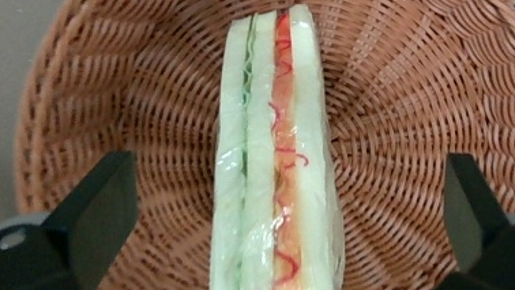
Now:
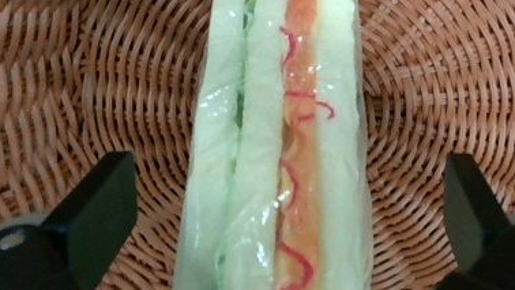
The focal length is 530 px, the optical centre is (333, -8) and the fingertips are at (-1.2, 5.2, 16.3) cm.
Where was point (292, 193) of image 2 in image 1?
[282, 218]
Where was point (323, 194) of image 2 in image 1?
[302, 218]
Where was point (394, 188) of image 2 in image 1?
[367, 207]
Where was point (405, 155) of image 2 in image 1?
[373, 182]
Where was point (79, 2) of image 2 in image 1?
[119, 85]
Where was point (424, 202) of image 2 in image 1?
[391, 216]
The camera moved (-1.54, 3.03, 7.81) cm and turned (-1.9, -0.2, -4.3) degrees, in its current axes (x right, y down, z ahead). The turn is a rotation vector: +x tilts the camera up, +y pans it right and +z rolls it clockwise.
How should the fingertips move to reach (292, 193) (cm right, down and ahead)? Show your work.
Match in image 1: (282, 218)
Lens distortion: small
Corrected for the turn = (282, 218) rotated by (1.9, 0.2, 4.3) degrees = (269, 193)
Disparity in x = 269 − 292 = -23 px
Pixels from centre = 269 − 333 = -64 px
Depth = (focal length × move right − pixels from centre × move ahead) / disparity = (530 × (-1.54) − (-64) × 7.81) / (-23) = (-816.2 − (-499.84)) / (-23) = -316.36 / (-23) = 13.8 cm
Right of the camera = (x − centre x) × depth / focal length = (292 − 333) × 13.8 / 530 = -1.1 cm
Down from the camera = (y − centre y) × depth / focal length = (193 − (-8)) × 13.8 / 530 = 5.2 cm
From the fingertips = (right, down, depth) − fingertips = (-1.1, 5.2, 13.8) − (-1.2, 5.2, 16.3) = (0.1, 0.0, -2.5) cm
Between the fingers? maybe
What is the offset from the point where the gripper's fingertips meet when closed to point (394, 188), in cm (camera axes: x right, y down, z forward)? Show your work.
Match in image 1: (367, 207)
Lens distortion: small
Corrected for the turn = (367, 207) rotated by (1.9, 0.2, 4.3) degrees = (353, 189)
Disparity in x = 353 − 394 = -41 px
Pixels from centre = 353 − 333 = 20 px
Depth = (focal length × move right − pixels from centre × move ahead) / disparity = (530 × (-1.54) − 20 × 7.81) / (-41) = (-816.2 − 156.2) / (-41) = -972.4 / (-41) = 23.7 cm
Right of the camera = (x − centre x) × depth / focal length = (394 − 333) × 23.7 / 530 = 2.7 cm
Down from the camera = (y − centre y) × depth / focal length = (188 − (-8)) × 23.7 / 530 = 8.8 cm
From the fingertips = (right, down, depth) − fingertips = (2.7, 8.8, 23.7) − (-1.2, 5.2, 16.3) = (3.9, 3.6, 7.4) cm
Between the fingers? no
